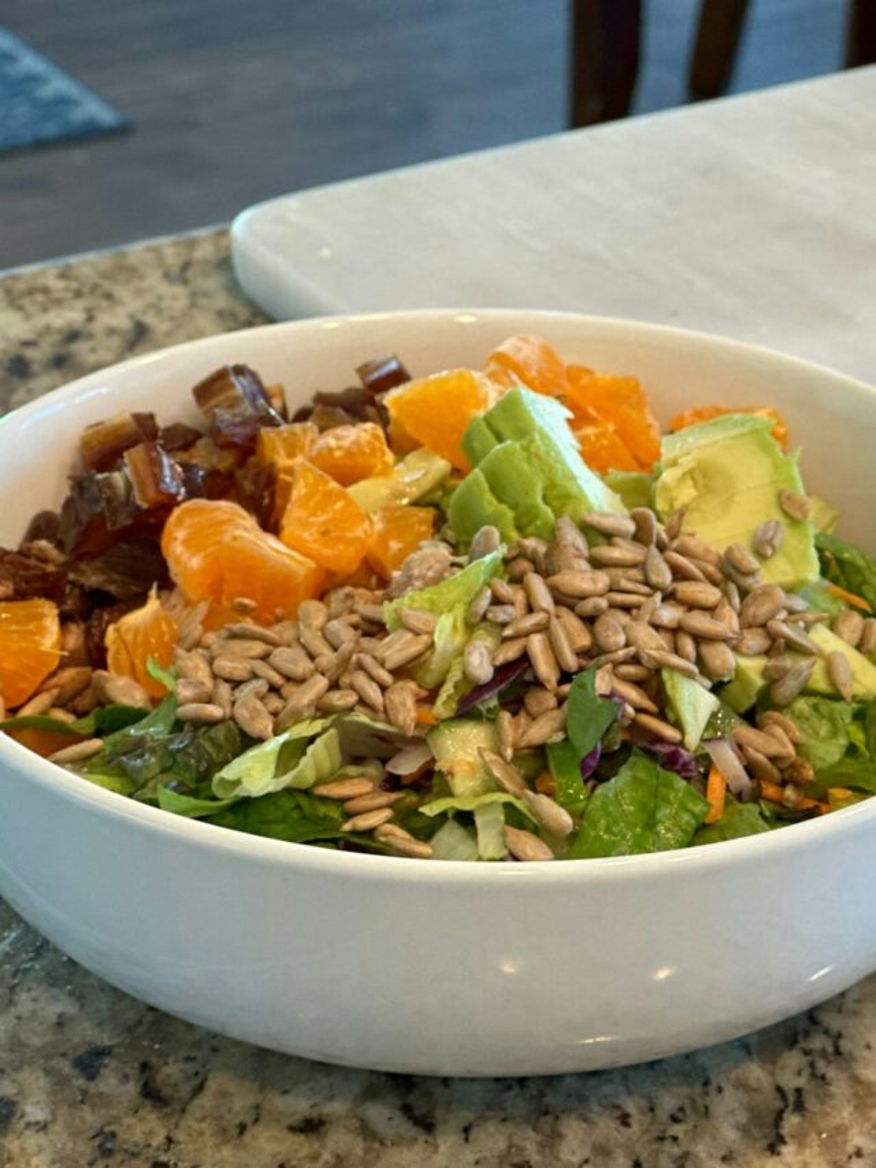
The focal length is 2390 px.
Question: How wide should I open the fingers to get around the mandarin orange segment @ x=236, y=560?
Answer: about 2 centimetres

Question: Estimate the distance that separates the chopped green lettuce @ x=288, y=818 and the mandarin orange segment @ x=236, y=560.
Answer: about 7 centimetres

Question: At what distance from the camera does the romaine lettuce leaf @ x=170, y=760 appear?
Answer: about 42 centimetres

